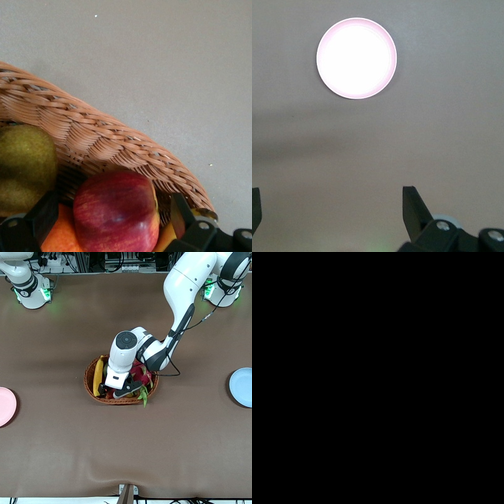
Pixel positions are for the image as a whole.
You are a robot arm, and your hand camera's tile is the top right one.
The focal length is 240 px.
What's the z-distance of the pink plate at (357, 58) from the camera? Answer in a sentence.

The image puts the pink plate at (357, 58) at a depth of 0.602 m.

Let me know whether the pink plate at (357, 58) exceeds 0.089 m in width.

Yes

